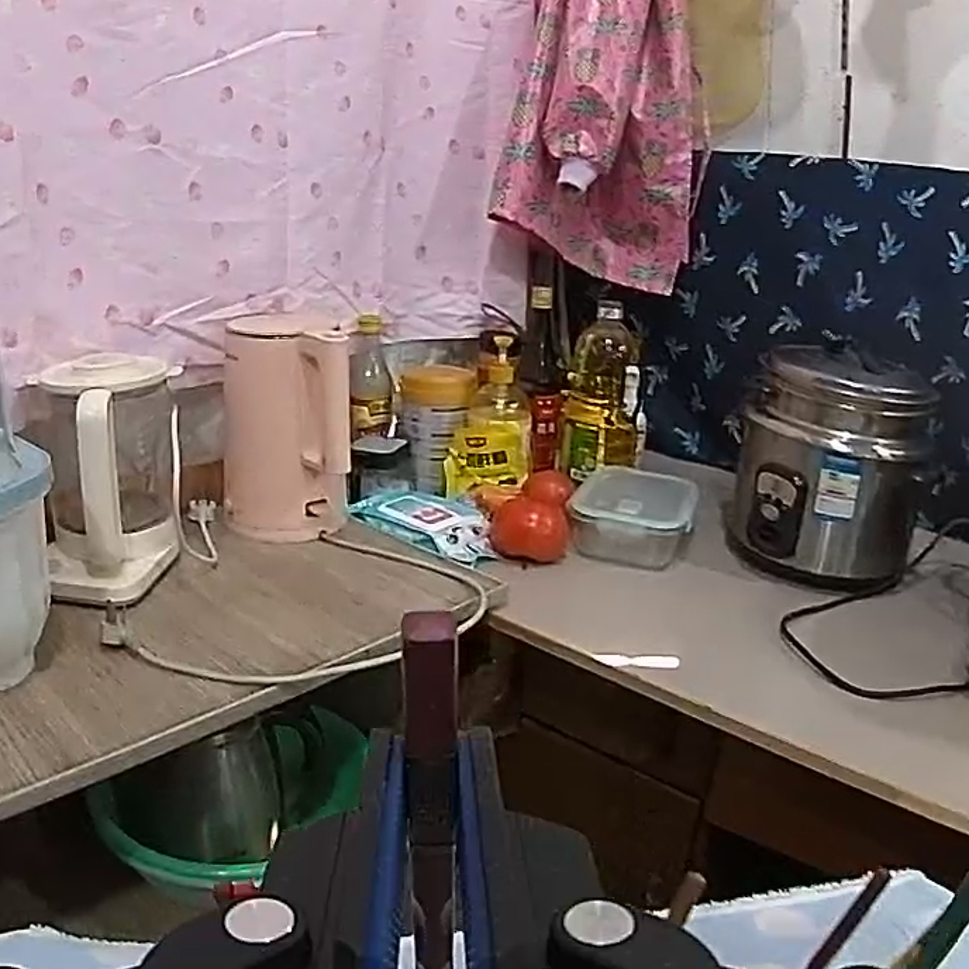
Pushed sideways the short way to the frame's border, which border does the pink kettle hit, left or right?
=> left
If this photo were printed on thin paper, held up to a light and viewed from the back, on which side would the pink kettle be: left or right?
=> right
